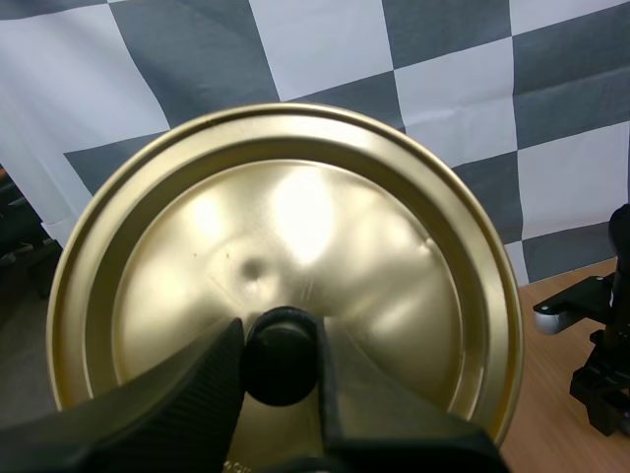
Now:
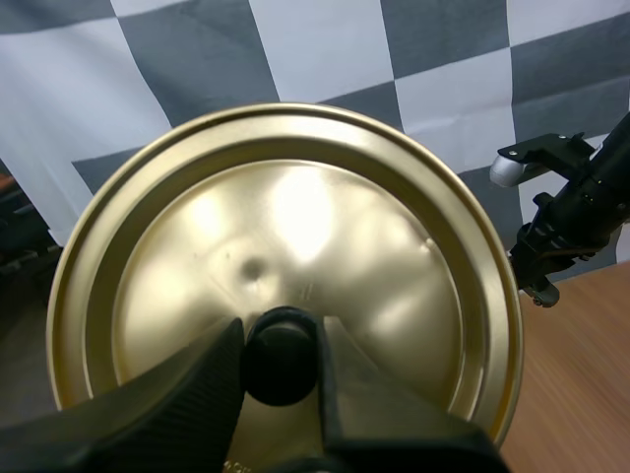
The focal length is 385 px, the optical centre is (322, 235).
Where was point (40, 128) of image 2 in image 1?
[31, 119]
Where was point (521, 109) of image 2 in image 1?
[522, 101]
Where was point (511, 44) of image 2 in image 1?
[513, 33]
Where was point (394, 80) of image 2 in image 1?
[393, 70]
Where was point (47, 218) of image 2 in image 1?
[40, 211]
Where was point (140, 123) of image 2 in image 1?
[134, 114]
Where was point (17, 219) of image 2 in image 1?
[11, 211]
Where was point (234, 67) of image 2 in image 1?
[230, 56]
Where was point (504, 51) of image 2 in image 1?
[506, 40]
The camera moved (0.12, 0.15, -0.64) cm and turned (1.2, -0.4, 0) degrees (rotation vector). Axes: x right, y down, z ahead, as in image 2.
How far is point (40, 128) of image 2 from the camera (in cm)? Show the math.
In image 1: (31, 119)
Lens distortion: small
Corrected for the turn = (31, 119) rotated by (-1.2, 0.4, 0) degrees = (37, 128)
Shift in x = 37 - 40 = -3 px, too small to triangulate
Depth ≈ 49.2 cm
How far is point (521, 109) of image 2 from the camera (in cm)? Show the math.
In image 1: (522, 101)
Lens distortion: small
Corrected for the turn = (522, 101) rotated by (-1.2, 0.4, 0) degrees = (524, 110)
Shift in x = 524 - 521 = 3 px, too small to triangulate
Depth ≈ 53.7 cm
